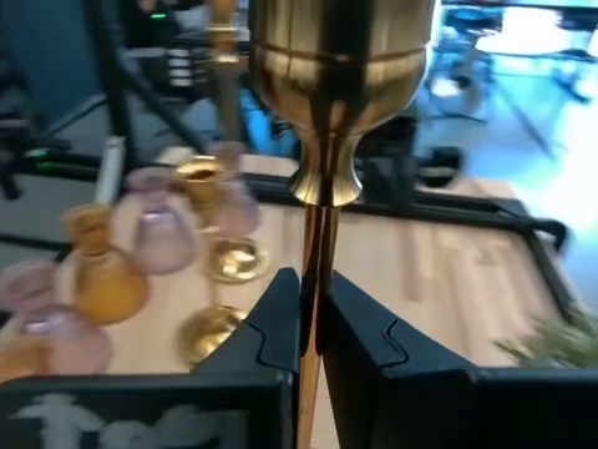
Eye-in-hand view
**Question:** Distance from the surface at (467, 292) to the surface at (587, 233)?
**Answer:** 199.2 centimeters

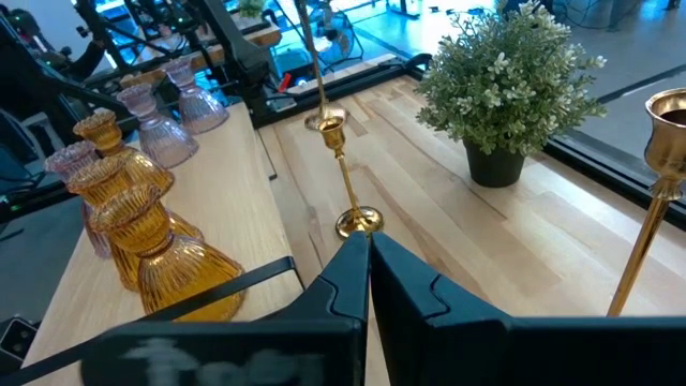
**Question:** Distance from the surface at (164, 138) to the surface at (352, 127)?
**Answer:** 38.3 centimeters

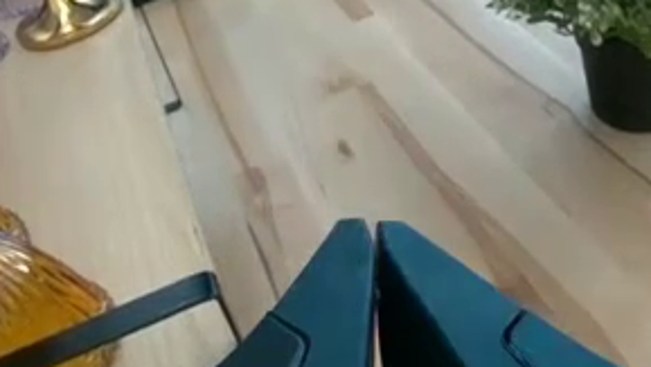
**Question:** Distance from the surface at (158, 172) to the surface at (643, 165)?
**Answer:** 30.4 centimeters

